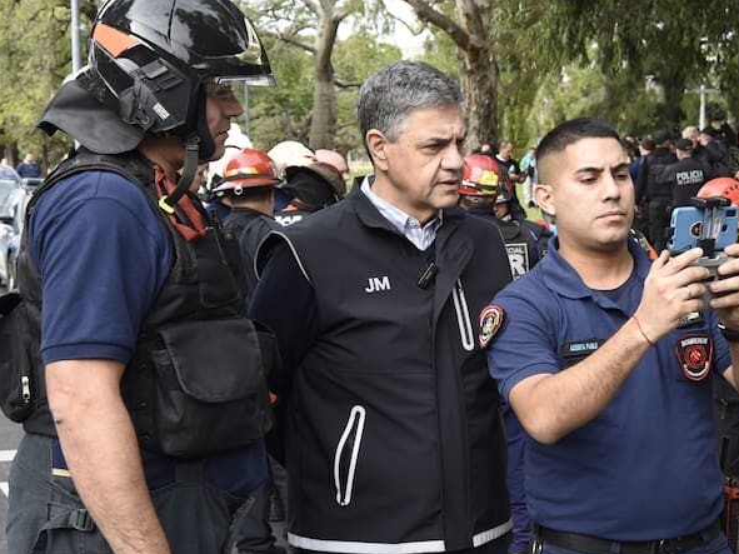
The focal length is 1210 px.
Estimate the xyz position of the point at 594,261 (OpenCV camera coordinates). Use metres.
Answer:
(0.54, -0.04, 2.92)

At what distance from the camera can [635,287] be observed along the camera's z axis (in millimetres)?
2887

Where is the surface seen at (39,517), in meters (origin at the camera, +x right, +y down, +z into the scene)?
(-0.65, 0.47, 2.41)

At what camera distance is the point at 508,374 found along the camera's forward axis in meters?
2.75

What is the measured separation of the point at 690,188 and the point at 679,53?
3.13 meters

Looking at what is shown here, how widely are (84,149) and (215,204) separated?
516 centimetres

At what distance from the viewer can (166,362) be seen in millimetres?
2330

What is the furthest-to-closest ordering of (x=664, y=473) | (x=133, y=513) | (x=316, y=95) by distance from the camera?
(x=316, y=95), (x=664, y=473), (x=133, y=513)

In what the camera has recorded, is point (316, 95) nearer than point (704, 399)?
No

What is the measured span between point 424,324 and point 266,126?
199 ft

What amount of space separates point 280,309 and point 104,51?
2.66 feet

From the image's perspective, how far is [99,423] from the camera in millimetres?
2201

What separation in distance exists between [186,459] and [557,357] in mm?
904

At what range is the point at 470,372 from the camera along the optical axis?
2965mm

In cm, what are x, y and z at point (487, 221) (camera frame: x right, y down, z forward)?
(33, -15, 337)

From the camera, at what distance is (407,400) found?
9.57 feet

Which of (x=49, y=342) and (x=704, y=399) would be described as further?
(x=704, y=399)

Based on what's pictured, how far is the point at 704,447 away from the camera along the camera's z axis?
9.09 feet

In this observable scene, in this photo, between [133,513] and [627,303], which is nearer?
[133,513]

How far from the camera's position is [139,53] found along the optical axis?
8.12 feet

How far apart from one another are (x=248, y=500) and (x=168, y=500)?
25 centimetres

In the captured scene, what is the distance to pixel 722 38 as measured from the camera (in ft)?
56.4

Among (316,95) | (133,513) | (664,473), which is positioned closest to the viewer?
(133,513)
